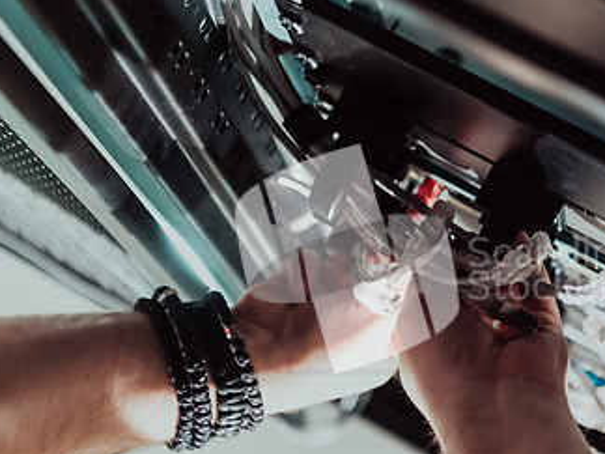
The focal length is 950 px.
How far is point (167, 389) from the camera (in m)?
0.425
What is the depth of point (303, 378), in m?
0.485
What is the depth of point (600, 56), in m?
0.324
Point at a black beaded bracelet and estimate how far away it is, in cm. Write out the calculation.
Position in the image: (191, 365)
Edges: (170, 288), (208, 439)
Size in pixels = √((208 − 170)² + (439 − 288)²) = 156 px
Real size ≈ 7.0 cm
Distance from the camera = focal length × real size / size in pixels = 950 × 7.0 / 156 = 42.6 cm
